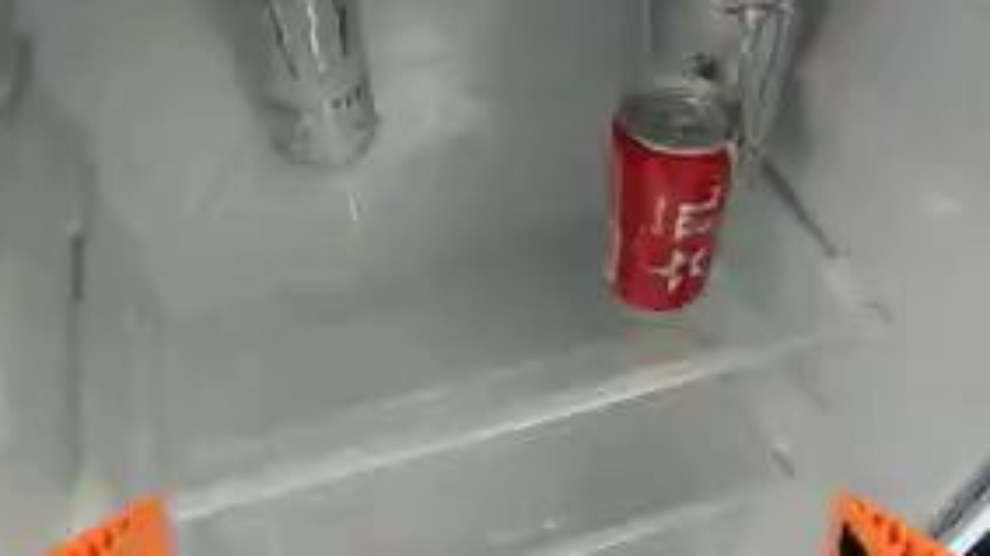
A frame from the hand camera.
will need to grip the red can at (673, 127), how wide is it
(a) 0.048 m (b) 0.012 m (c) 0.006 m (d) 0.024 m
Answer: (a) 0.048 m
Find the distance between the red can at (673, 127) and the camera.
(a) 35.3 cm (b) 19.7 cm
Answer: (a) 35.3 cm
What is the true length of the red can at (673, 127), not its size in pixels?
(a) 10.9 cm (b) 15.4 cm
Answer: (a) 10.9 cm
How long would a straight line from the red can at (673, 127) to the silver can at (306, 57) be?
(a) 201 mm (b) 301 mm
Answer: (a) 201 mm
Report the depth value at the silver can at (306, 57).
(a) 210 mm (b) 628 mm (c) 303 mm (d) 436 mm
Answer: (d) 436 mm
